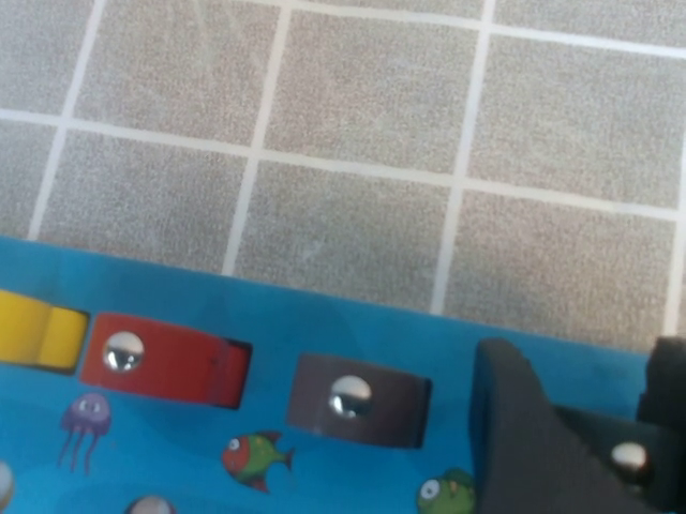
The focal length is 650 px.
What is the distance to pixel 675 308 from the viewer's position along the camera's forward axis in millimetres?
143

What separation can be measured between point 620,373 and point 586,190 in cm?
4.5

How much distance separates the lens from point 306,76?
0.16 m

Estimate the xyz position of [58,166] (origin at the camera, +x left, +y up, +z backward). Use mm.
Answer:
(67, 24, -159)

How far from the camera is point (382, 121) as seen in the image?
160mm

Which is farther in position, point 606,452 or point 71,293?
point 71,293

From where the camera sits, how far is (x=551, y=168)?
152mm

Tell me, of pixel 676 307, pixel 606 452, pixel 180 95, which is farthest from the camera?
pixel 180 95

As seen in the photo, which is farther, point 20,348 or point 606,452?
point 20,348

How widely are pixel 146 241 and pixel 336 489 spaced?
0.07 metres

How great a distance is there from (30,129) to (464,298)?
114 millimetres

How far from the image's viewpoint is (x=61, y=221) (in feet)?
0.51

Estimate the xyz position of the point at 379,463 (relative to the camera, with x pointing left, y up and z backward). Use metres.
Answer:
(-0.009, -0.040, -0.129)

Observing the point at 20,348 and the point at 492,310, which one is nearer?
the point at 20,348

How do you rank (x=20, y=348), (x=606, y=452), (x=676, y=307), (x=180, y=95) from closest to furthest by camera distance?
(x=606, y=452) < (x=20, y=348) < (x=676, y=307) < (x=180, y=95)

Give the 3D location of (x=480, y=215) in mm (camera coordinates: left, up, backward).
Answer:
(-34, 11, -152)

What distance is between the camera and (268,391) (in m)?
0.13

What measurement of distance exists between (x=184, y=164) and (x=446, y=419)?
3.34 inches

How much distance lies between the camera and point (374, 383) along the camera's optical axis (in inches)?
3.88

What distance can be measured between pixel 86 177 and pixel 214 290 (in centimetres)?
4.8

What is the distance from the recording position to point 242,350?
0.13 m

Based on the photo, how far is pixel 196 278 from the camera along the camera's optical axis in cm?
13.9

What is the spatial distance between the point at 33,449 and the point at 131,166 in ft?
0.22
